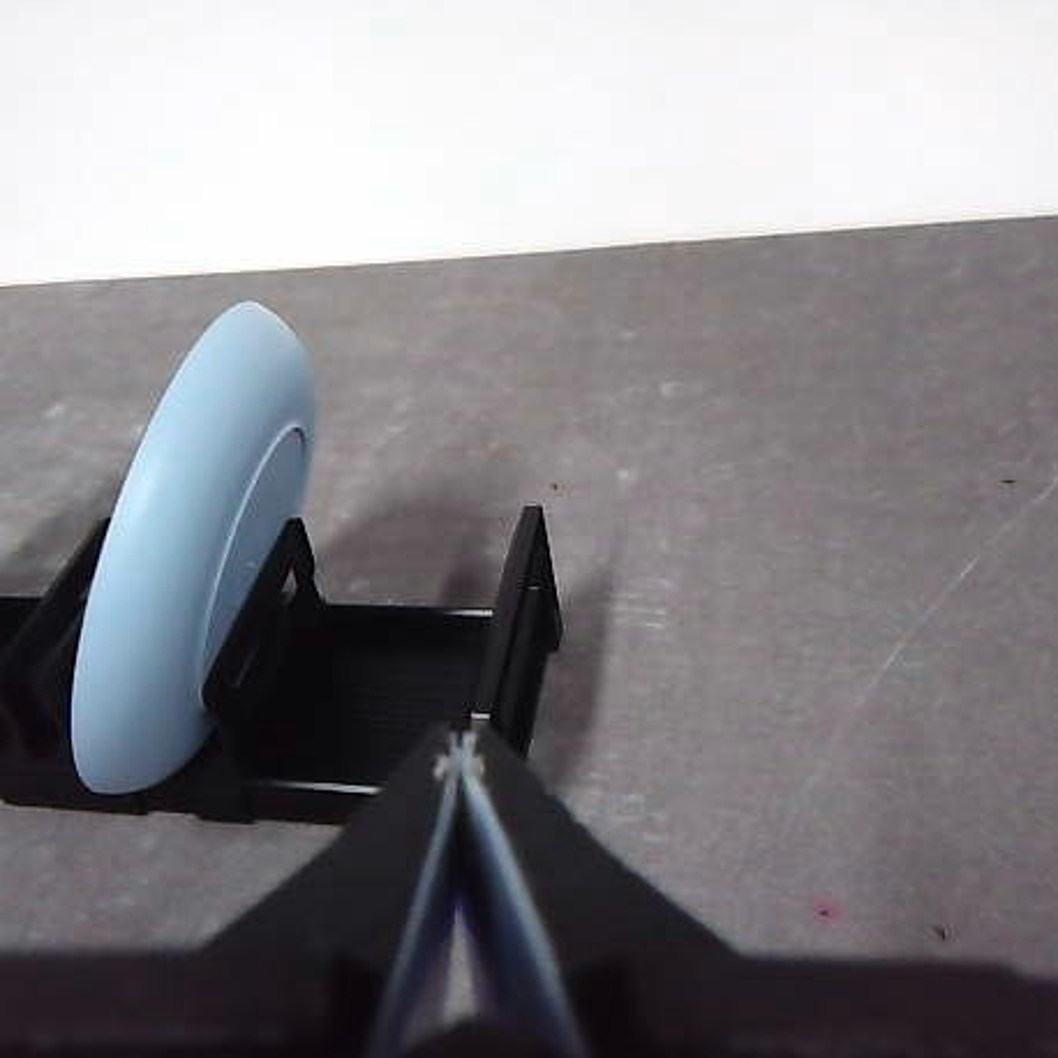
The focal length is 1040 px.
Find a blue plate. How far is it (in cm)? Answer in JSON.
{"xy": [215, 483], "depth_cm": 33.7}
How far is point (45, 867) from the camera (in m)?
0.438
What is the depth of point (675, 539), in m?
0.526
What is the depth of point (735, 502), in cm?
53.9
